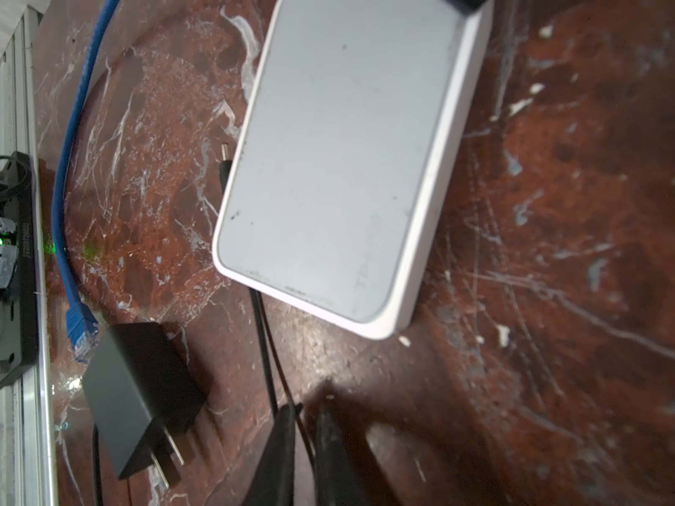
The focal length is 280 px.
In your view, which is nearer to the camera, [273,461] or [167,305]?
[273,461]

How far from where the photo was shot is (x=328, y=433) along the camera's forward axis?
0.08 metres

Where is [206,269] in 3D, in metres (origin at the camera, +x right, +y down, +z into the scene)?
(-0.063, 0.008, 0.130)

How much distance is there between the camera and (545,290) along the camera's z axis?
0.08m

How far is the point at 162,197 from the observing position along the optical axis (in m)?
0.15

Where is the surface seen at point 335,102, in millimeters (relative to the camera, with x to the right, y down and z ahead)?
(-1, -42, 87)

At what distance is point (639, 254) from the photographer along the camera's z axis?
0.248ft

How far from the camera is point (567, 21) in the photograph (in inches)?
3.45

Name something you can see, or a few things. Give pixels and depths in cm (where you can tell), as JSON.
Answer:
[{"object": "plug", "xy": [226, 159]}, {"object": "blue cable", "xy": [84, 333]}, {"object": "thin black cord", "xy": [265, 350]}, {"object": "black adapter block", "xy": [143, 394], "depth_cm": 10.1}]

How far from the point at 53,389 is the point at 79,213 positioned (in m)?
0.12

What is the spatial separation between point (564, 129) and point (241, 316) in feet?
0.39

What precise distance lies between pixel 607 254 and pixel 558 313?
1.7cm

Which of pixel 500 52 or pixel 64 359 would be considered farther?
pixel 64 359

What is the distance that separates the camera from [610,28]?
0.275 ft

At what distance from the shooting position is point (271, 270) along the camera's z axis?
88 mm

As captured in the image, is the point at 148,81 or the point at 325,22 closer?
the point at 325,22

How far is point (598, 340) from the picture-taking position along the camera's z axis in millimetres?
76

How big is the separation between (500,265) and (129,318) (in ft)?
0.59
